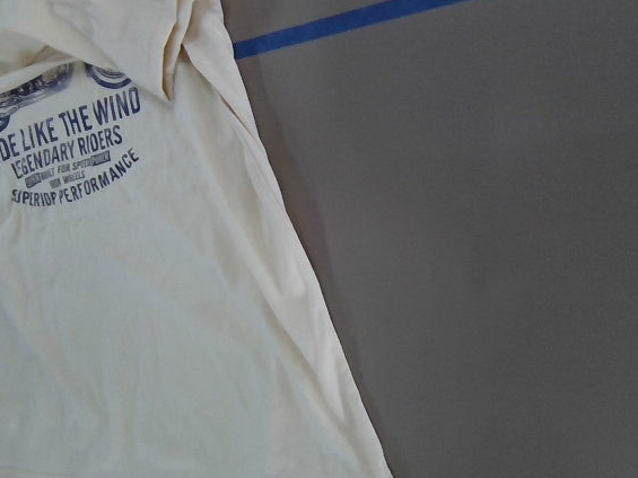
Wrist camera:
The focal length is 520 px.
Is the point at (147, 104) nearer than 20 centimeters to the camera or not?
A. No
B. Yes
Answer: A
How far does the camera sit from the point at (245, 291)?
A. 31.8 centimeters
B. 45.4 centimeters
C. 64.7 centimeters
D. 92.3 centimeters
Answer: A
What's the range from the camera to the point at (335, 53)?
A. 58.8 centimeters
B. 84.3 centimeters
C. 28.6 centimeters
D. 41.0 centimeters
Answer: C
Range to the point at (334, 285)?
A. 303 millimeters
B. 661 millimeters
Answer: A
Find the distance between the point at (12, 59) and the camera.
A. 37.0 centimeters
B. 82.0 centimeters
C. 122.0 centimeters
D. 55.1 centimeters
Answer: A
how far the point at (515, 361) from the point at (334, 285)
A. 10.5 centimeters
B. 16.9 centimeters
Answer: A
